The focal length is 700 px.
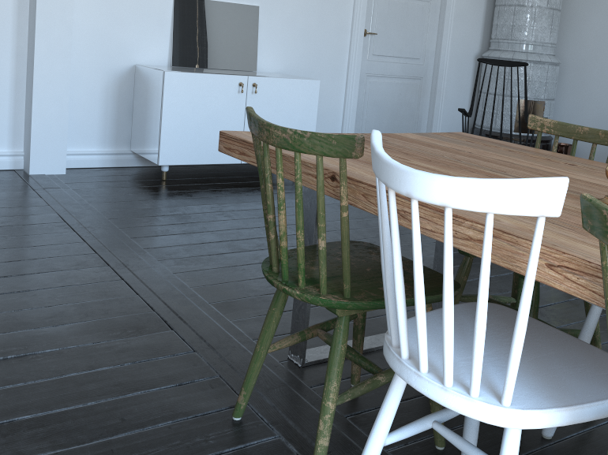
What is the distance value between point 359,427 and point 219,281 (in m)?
1.13

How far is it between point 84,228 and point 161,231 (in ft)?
1.21

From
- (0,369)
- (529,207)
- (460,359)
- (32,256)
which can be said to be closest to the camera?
(529,207)

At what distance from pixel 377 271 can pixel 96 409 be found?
820 millimetres

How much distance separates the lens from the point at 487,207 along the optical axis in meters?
1.06

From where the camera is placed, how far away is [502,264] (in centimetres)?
119

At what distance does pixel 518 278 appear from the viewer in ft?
7.77

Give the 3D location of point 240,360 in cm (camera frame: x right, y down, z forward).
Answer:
(-20, 41, 224)

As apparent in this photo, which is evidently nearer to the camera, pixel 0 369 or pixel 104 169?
pixel 0 369

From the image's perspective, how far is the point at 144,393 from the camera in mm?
2019

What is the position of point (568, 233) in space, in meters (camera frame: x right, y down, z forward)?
(0.46, 0.01, 1.20)

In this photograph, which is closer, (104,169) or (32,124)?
(32,124)

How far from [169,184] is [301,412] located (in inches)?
112

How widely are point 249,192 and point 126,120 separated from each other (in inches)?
43.2

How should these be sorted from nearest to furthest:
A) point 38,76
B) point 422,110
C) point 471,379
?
point 471,379
point 38,76
point 422,110

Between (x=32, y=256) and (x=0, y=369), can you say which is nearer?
(x=0, y=369)

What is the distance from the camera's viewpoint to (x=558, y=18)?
6164 millimetres

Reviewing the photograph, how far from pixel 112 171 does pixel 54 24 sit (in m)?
1.05

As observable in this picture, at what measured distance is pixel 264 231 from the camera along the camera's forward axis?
145 inches

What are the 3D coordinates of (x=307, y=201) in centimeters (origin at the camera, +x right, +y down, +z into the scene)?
(1, -8, 215)

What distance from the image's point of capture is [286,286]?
1.64 m

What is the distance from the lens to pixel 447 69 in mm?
6378

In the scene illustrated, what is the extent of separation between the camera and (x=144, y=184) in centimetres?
449
